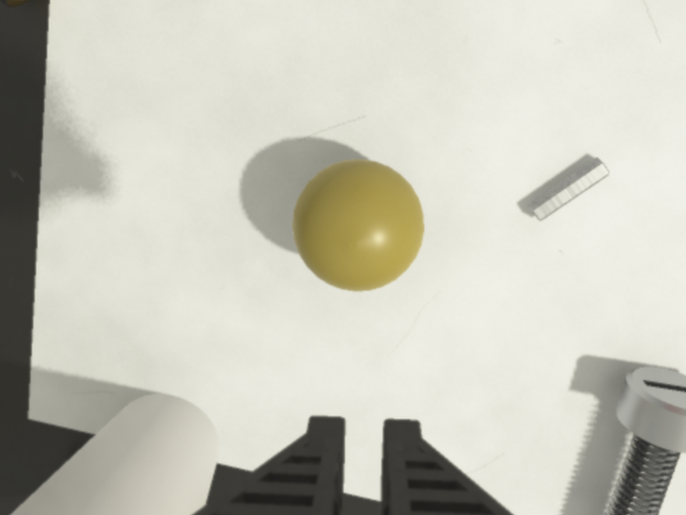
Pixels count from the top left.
Input: Is the ball seen at (x=358, y=224) less than 48 centimetres from the camera? True or false?
Output: true
Input: Is the distance from the camera to the bolt seen at (x=650, y=462) greater than the distance to the cup seen at (x=103, y=501)? True or false?
Output: true
Input: Give me the depth of the spot at pixel (x=134, y=480). Round it.
Output: 24 centimetres
Input: Tell me how far into the scene the spot at pixel (x=22, y=42) sits, measured from the camera. Round it.
Output: 26 centimetres
Input: Is the distance from the camera to the spot at pixel (x=345, y=28) smaller than the distance from the camera to the spot at pixel (x=231, y=269)? True or false?
Output: true
Input: Determine the distance from the ball seen at (x=358, y=224) to the cup seen at (x=103, y=501). Round it.
Output: 13 centimetres
